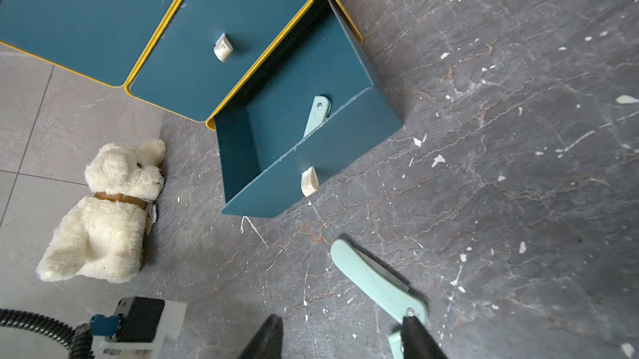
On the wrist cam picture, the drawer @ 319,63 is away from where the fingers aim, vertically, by 7.1 cm up.
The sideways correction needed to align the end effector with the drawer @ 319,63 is 3.4 cm to the left.
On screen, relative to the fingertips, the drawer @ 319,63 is higher.
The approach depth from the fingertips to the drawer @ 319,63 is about 27.1 cm.
